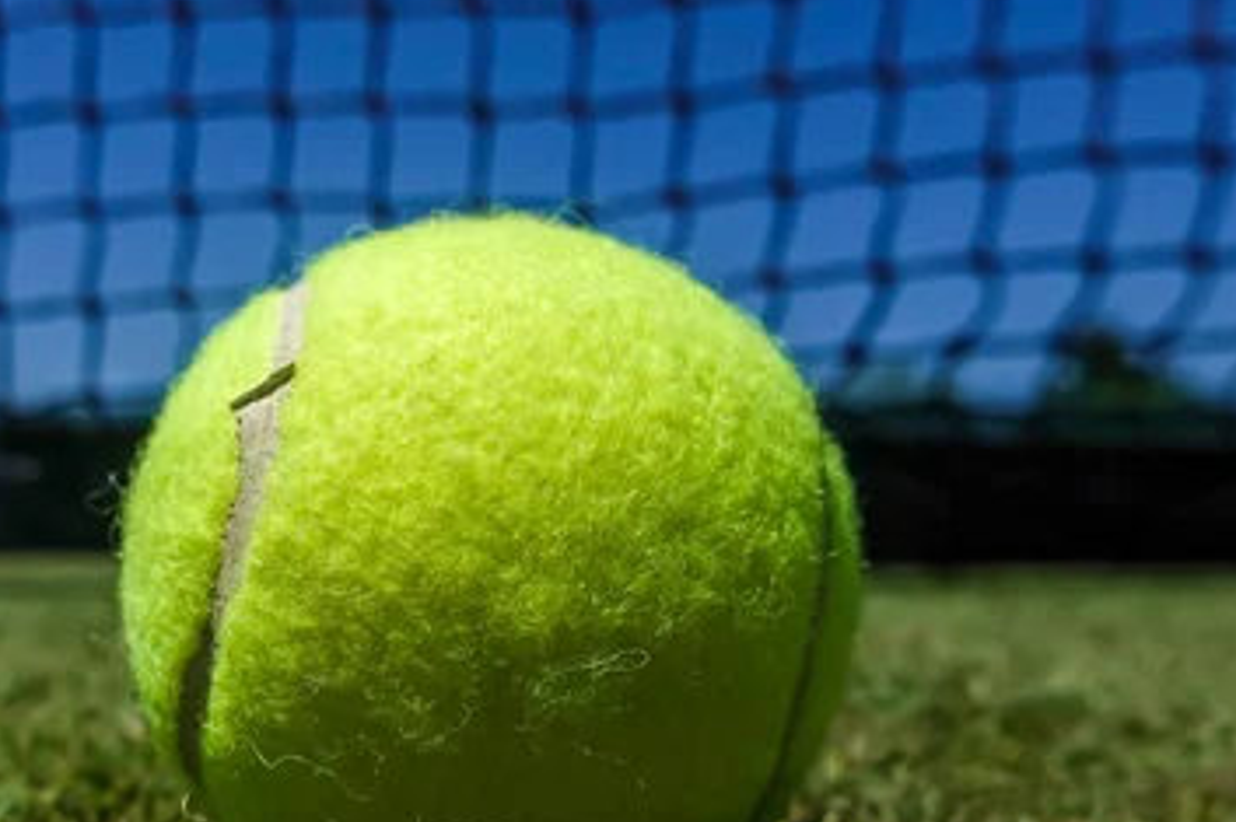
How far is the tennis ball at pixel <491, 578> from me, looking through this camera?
~8.3 inches.
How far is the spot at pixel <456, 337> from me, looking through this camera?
~8.6 inches.
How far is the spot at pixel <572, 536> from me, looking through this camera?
~8.3 inches.
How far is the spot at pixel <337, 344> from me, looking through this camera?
~8.7 inches.
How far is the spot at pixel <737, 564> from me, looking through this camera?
~8.5 inches.
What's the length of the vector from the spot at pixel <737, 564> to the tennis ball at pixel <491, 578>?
~0.9 inches.
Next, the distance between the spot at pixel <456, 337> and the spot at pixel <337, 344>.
~0.5 inches.
